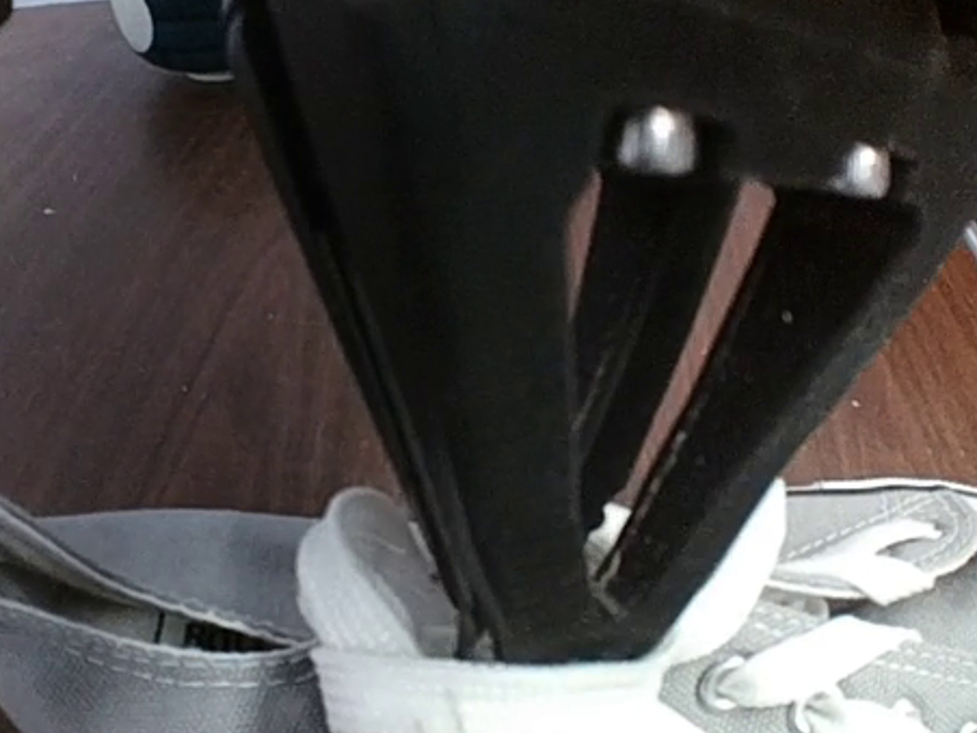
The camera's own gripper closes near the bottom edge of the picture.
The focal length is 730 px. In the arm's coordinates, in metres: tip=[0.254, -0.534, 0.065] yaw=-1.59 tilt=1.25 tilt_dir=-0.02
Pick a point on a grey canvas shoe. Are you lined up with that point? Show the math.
Grey canvas shoe: pixel (895, 649)
Where the gripper would land if lowered vertically: (454, 701)
Offset right in the picture ≈ 0.074 m
Offset up in the picture ≈ 0.002 m
Picture right, in the arm's axes = (cos(yaw), sin(yaw)) = (cos(-1.59), sin(-1.59)) = (-0.019, -1.000)
Picture up, in the arm's axes = (-sin(yaw), cos(yaw)) = (1.000, -0.019)
Move = offset right × picture right + offset up × picture up = 0.074 × (-0.019, -1.000) + 0.002 × (1.000, -0.019) = (0.001, -0.074) m
Goal = tip + move = (0.254, -0.534) + (0.001, -0.074) = (0.255, -0.608) m
Length of the move = √(0.001² + (-0.074)²) = 0.074 m
Lined up (within 0.02 m)? 0.074 ≥ 0.02, so no
